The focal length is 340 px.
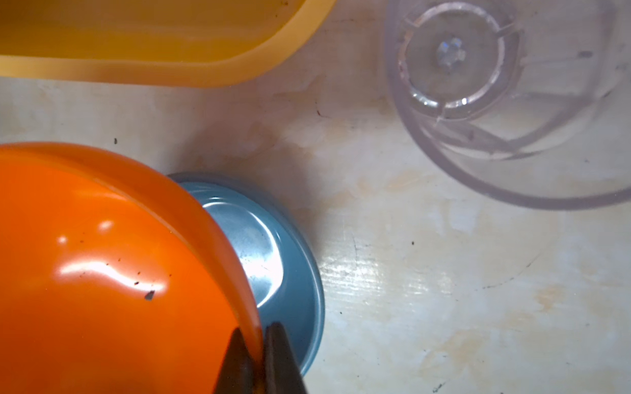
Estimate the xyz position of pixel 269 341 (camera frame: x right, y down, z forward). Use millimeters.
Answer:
(-12, 32, 88)

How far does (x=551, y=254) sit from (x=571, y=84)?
0.078 meters

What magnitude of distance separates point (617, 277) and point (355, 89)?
151mm

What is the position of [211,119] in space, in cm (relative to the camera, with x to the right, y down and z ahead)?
(-5.9, -4.1, 18.4)

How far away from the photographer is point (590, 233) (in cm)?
19.2

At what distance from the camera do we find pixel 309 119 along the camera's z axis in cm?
18.2

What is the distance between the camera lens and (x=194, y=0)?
163 millimetres

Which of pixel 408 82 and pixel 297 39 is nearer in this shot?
pixel 297 39

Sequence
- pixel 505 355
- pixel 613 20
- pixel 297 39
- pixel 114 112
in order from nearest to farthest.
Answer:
pixel 297 39, pixel 613 20, pixel 114 112, pixel 505 355

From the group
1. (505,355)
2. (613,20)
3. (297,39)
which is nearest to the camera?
(297,39)

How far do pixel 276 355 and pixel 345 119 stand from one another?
0.407 feet

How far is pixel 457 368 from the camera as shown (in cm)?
21.7

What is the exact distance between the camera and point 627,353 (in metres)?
0.208

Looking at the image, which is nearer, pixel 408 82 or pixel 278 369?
pixel 278 369

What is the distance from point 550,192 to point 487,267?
1.79 inches

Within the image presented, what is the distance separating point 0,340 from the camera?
0.359 ft

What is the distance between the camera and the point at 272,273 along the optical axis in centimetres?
19.4

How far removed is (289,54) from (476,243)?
142 millimetres

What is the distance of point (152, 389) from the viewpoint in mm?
124

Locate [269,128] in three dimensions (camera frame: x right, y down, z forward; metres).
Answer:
(-0.026, -0.036, 0.184)

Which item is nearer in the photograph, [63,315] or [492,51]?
[63,315]

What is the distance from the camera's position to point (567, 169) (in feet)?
0.602
